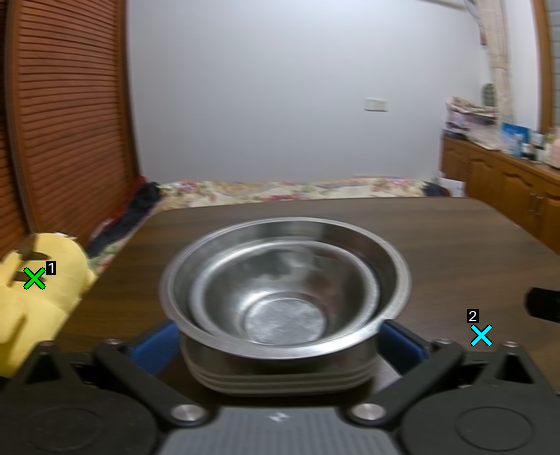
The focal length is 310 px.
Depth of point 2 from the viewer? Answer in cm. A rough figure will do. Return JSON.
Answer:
{"estimate_cm": 22}
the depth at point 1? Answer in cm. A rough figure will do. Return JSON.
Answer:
{"estimate_cm": 51}
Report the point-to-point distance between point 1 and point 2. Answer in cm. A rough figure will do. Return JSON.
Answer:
{"estimate_cm": 78}
